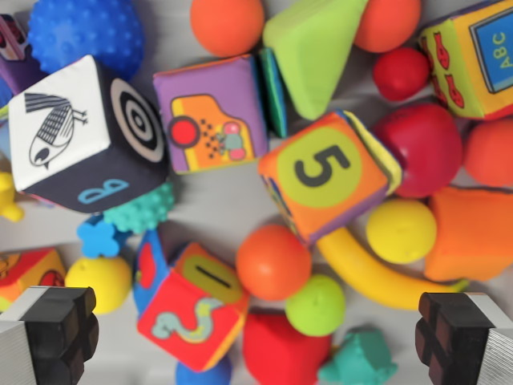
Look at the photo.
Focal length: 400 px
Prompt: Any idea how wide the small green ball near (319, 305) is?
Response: It's about 5.9 centimeters across.

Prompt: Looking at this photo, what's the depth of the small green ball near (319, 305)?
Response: Somewhere near 38.7 centimeters.

